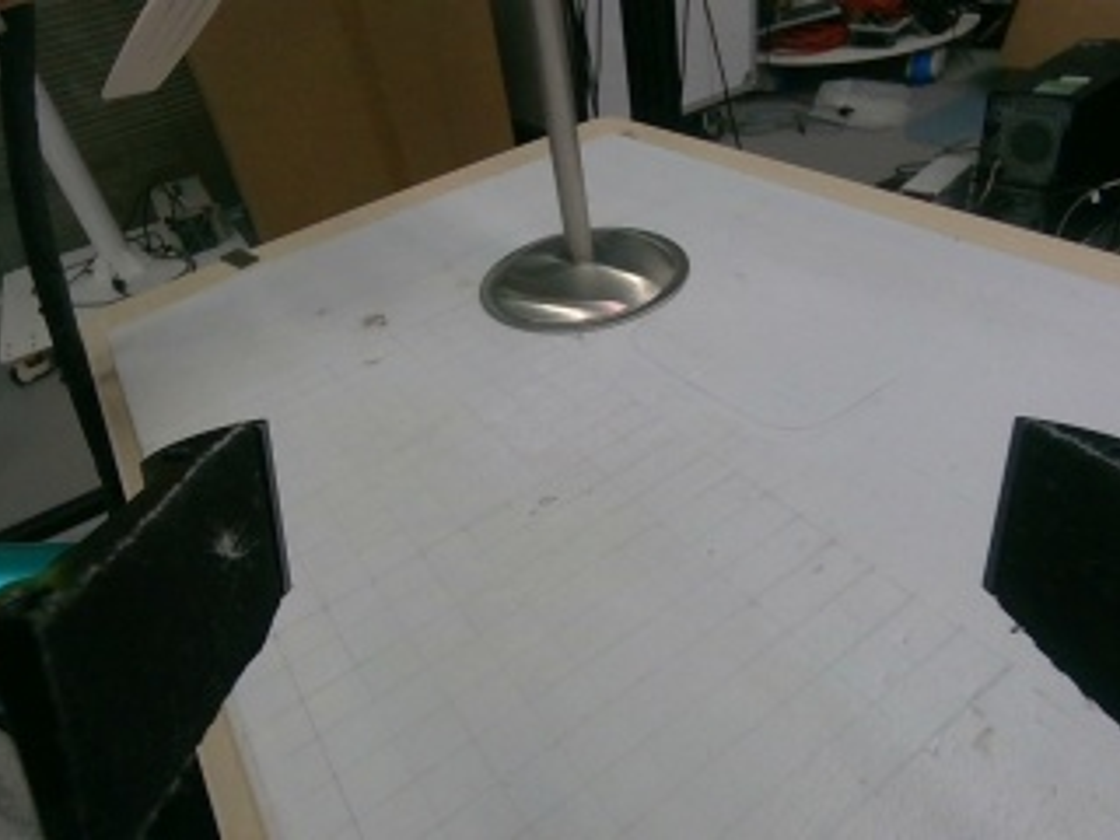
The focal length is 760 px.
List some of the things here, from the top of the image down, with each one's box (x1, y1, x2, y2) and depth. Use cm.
silver metal stand: [480, 0, 690, 332], 52.4 cm
brown cardboard box: [189, 0, 511, 238], 204.6 cm

